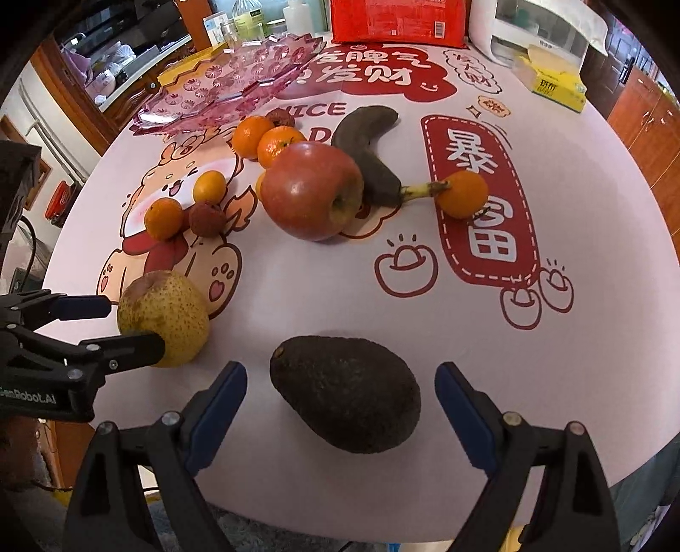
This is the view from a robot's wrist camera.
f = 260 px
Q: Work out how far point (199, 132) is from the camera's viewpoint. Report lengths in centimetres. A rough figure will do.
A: 27 centimetres
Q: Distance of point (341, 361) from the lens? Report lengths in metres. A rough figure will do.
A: 0.12 metres
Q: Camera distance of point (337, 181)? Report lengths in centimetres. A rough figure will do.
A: 14 centimetres
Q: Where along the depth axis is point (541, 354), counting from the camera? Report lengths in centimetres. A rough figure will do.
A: 14 centimetres
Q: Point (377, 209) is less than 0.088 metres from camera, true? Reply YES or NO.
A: NO
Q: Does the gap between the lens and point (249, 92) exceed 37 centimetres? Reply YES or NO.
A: NO
